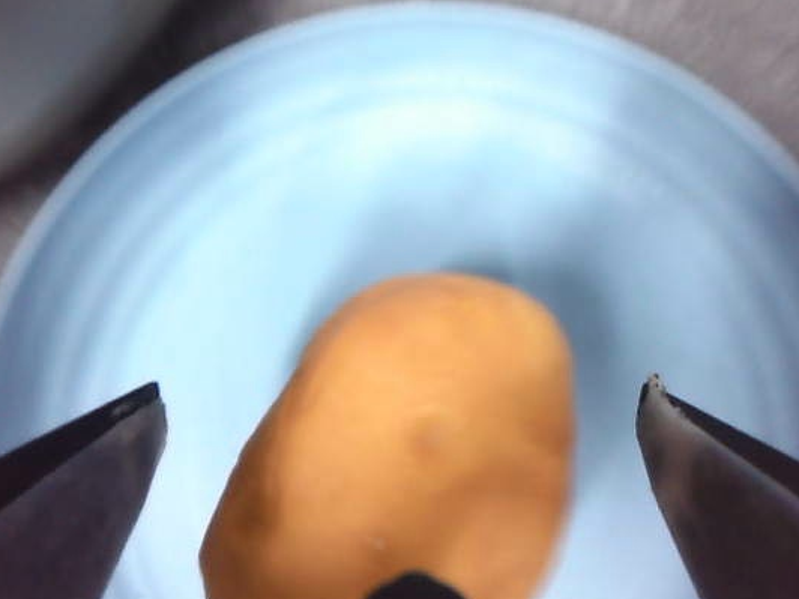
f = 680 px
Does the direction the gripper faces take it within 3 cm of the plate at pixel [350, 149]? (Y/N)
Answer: N.
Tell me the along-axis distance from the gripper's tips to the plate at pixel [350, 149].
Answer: 6.0 cm.
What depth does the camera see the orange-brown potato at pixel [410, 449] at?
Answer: 11.1 cm.
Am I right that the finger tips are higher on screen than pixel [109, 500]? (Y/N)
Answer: Y.
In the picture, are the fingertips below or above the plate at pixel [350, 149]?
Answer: Below.
